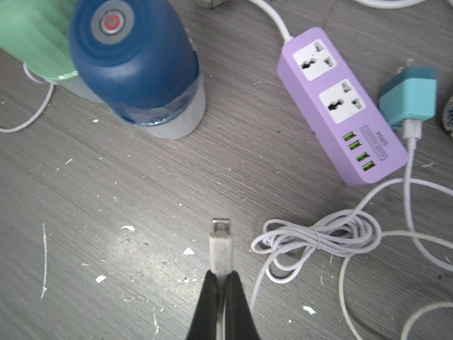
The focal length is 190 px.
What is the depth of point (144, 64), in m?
0.123
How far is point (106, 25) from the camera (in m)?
0.122
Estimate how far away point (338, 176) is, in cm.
20.5
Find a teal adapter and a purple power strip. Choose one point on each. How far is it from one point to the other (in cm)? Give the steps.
Teal adapter: at (407, 97), depth ≈ 16.9 cm
Purple power strip: at (340, 102), depth ≈ 18.6 cm
Difference in the image plane ≈ 5.0 cm
Depth difference = 18.6 - 16.9 = 1.7 cm
Straight-line distance = √(difference in the image plane² + depth difference²) = √(5.0² + 1.7²) = 5.3 cm
